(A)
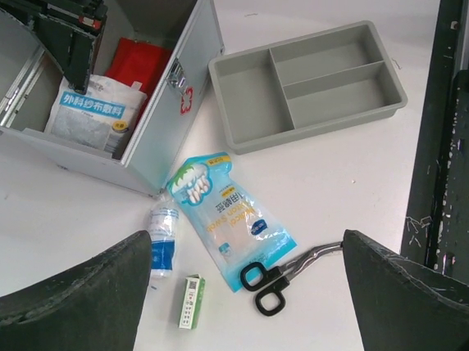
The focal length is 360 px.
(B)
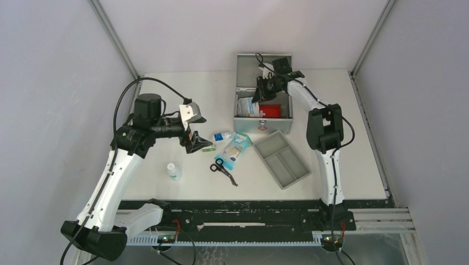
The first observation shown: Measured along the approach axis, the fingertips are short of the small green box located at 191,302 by 7.6cm.
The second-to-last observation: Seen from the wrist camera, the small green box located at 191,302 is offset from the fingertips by 6.4cm left.
